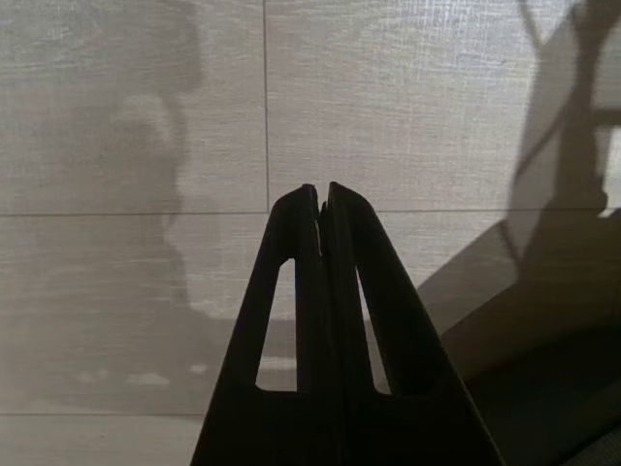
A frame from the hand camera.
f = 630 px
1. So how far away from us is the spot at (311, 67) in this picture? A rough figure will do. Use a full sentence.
The distance from the camera to the spot at (311, 67) is 44 cm.
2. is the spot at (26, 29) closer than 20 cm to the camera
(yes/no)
no
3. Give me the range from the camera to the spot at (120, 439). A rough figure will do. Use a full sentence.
The camera sees the spot at (120, 439) at a depth of 57 cm.
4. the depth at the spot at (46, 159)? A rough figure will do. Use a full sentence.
Along the camera's viewing axis, the spot at (46, 159) is 46 cm out.
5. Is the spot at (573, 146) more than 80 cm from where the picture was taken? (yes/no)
no
